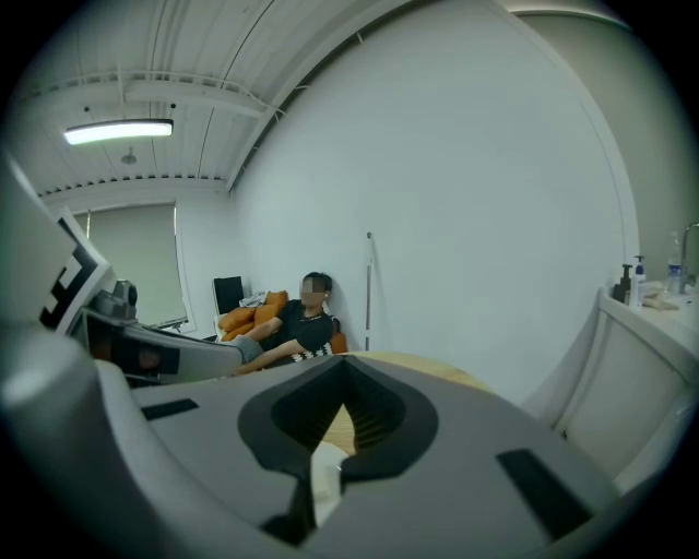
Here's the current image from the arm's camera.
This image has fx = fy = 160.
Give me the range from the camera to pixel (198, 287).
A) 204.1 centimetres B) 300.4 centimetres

A

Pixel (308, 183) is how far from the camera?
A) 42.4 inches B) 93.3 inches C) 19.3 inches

A

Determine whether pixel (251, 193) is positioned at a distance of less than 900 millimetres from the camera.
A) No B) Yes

A

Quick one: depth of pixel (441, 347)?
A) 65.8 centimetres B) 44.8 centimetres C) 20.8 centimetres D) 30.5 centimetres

A

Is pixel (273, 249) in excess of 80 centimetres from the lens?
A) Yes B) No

A

